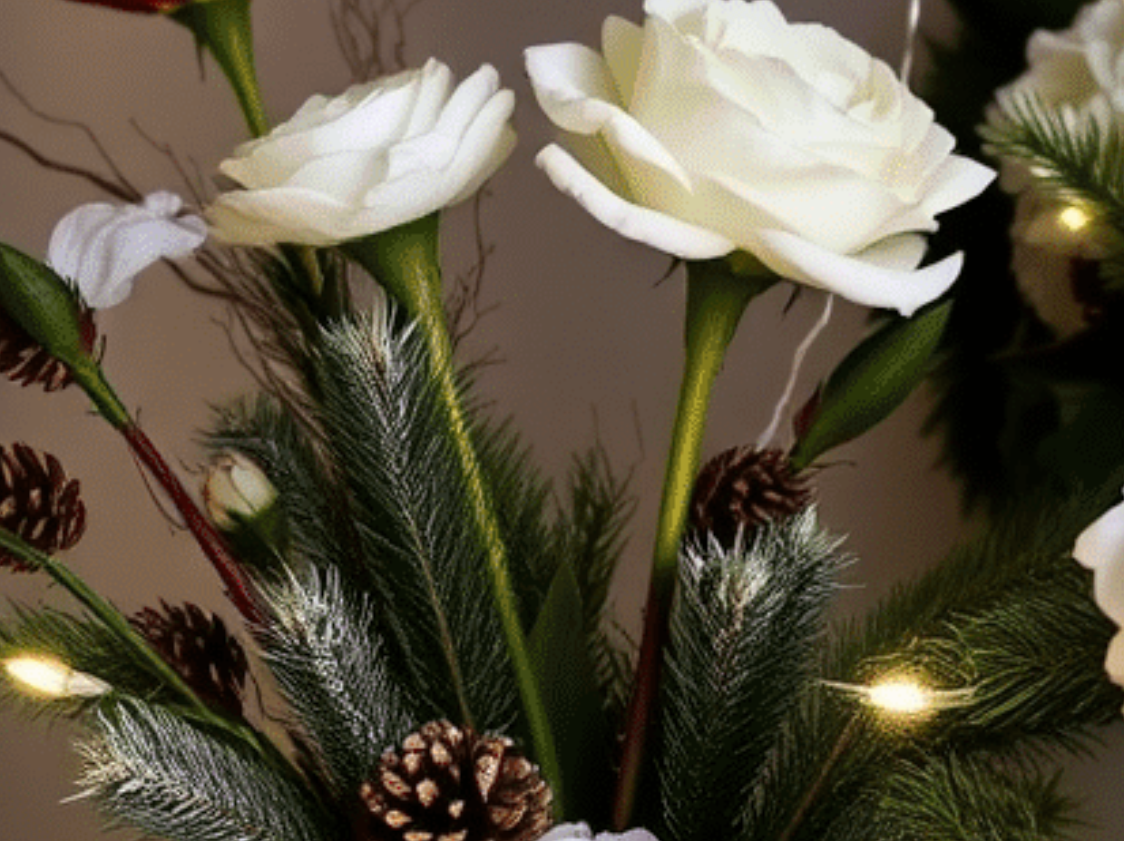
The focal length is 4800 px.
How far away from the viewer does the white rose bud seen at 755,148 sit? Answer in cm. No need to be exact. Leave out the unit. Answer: 87
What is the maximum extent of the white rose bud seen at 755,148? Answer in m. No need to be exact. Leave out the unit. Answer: 0.08
